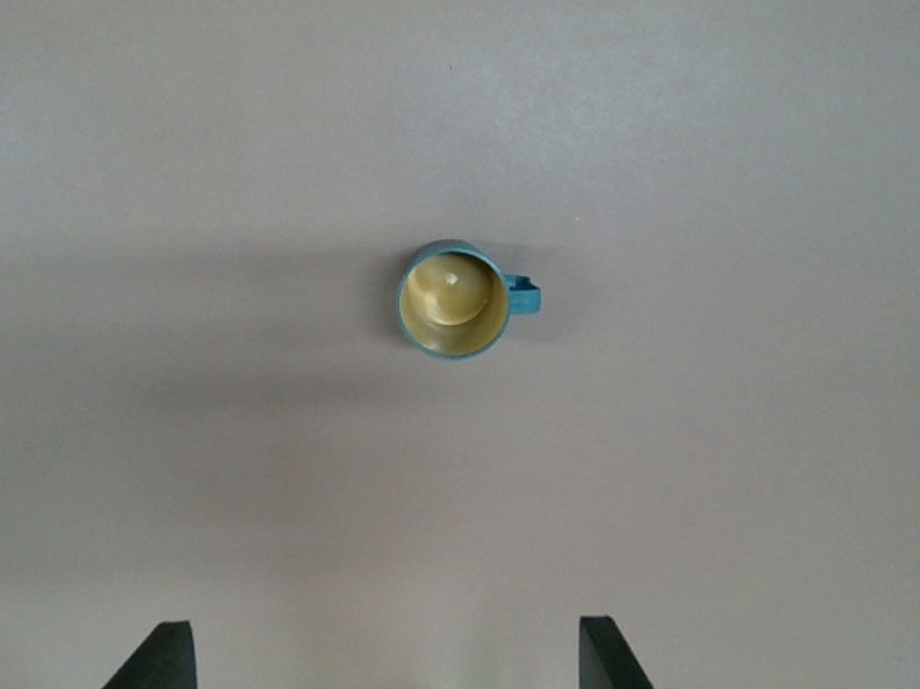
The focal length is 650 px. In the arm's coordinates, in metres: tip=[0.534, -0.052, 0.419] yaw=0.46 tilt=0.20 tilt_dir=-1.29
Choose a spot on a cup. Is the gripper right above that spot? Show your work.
Cup: pixel (457, 299)
Going straight down, the gripper lands at: (429, 315)
Offset right in the image: about 0.023 m
Offset up in the image: about 0.013 m
Image right, in the arm's axes = (cos(yaw), sin(yaw)) = (cos(0.46), sin(0.46)) = (0.896, 0.444)
Image up, in the arm's axes = (-sin(yaw), cos(yaw)) = (-0.444, 0.896)
Move = offset right * image right + offset up * image up = 0.023 * (0.896, 0.444) + 0.013 * (-0.444, 0.896) = (0.015, 0.022) m
Target = tip + move = (0.534, -0.052) + (0.015, 0.022) = (0.549, -0.030) m
Length of the move = sqrt(0.015^2 + 0.022^2) = 0.027 m
Lined up (within 0.02 m)? 0.027 >= 0.02, so no
